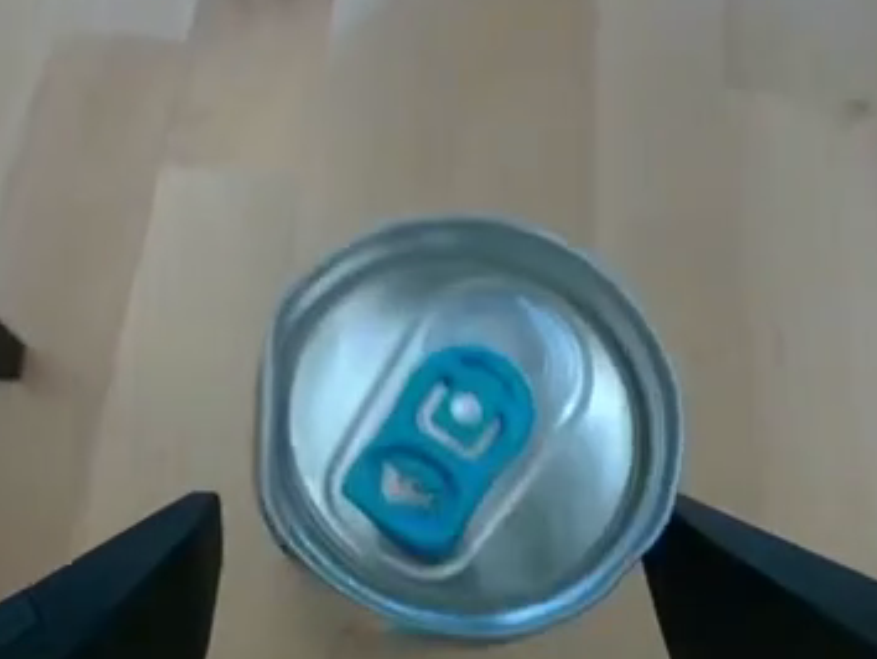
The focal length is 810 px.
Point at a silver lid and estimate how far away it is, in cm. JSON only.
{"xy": [462, 281], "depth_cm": 9.9}
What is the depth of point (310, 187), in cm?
25.8
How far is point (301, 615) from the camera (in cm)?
21.5
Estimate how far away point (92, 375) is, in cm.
23.6
